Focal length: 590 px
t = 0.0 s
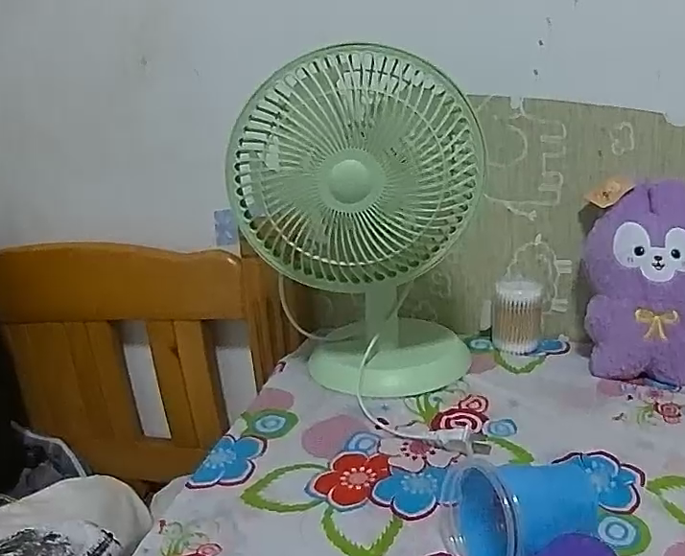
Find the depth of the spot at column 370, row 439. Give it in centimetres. 49.4 centimetres.
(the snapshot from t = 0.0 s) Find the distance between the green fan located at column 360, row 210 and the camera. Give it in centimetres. 48.1 centimetres.
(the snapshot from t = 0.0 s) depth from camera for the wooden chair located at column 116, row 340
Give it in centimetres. 83.6 centimetres.
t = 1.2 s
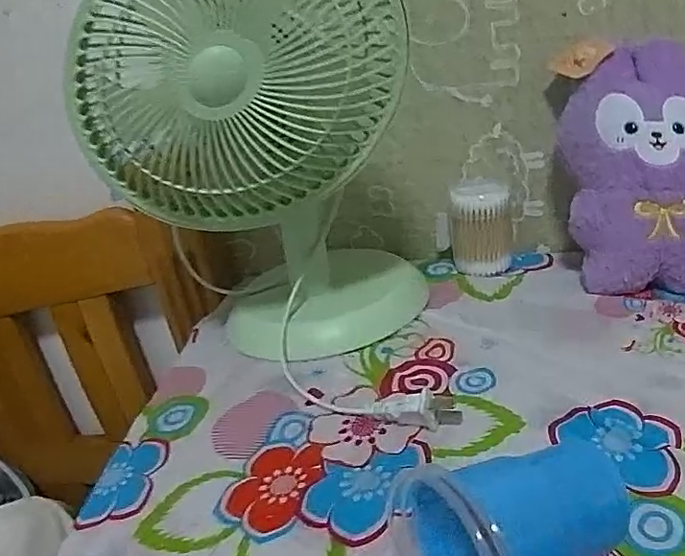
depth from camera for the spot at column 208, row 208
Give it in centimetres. 37.9 centimetres.
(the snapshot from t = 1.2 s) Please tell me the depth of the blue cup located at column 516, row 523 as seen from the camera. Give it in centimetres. 18.1 centimetres.
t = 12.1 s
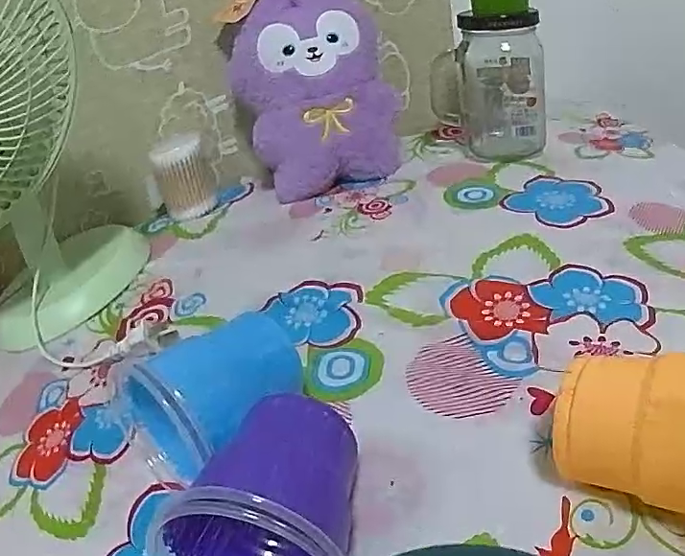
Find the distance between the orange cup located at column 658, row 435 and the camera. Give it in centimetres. 17.7 centimetres.
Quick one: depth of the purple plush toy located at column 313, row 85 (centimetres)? 50.7 centimetres.
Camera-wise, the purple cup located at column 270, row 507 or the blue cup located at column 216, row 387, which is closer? The purple cup.
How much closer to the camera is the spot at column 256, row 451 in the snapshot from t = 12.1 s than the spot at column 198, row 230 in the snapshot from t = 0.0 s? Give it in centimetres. 55.1 centimetres.
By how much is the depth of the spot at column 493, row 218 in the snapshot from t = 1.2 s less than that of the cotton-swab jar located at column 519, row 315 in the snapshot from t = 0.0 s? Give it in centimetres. 13.6 centimetres.
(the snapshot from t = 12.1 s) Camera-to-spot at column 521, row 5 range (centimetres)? 46.8 centimetres.
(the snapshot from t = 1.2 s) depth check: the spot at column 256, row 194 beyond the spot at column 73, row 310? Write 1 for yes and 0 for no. 0
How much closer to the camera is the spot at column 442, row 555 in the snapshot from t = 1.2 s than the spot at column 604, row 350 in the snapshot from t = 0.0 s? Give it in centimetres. 34.1 centimetres.
